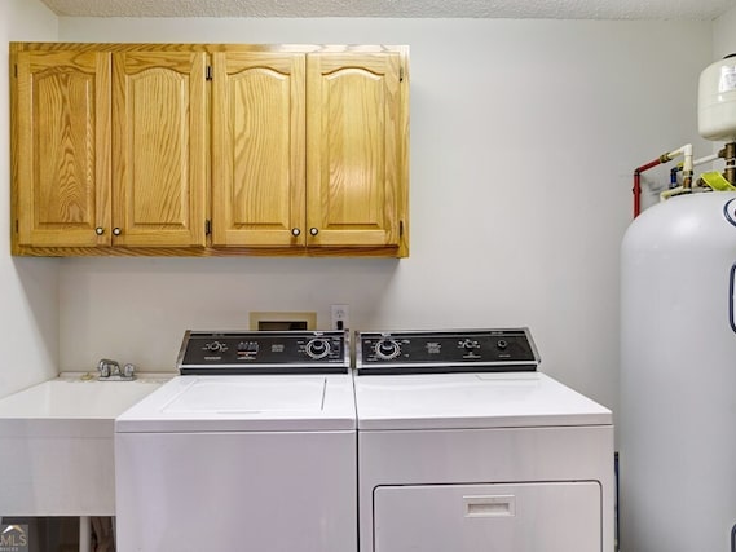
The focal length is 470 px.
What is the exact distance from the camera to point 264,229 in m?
1.76

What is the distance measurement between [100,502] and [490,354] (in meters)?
1.46

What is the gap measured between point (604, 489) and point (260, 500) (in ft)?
3.06

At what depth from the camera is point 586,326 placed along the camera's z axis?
2145 mm

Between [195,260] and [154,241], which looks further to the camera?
[195,260]

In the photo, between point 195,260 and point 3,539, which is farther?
point 195,260

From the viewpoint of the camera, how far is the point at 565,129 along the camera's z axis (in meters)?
2.12

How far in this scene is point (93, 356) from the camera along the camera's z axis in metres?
2.06

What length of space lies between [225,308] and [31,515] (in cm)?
97

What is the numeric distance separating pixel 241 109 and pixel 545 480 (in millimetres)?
1593

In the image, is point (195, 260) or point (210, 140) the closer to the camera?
point (210, 140)

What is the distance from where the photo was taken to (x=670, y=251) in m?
1.61

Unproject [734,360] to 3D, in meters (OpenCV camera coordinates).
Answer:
(1.17, 0.27, 1.52)

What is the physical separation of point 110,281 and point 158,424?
3.51 ft

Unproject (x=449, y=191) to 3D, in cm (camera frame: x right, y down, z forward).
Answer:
(37, -38, 212)

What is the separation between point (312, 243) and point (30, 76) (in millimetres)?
1224

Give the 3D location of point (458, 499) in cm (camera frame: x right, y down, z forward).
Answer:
(24, 61, 127)

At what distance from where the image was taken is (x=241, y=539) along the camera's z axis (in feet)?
4.10

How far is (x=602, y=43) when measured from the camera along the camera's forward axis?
213 cm

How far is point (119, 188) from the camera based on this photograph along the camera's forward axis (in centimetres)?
175

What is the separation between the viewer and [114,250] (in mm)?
1774
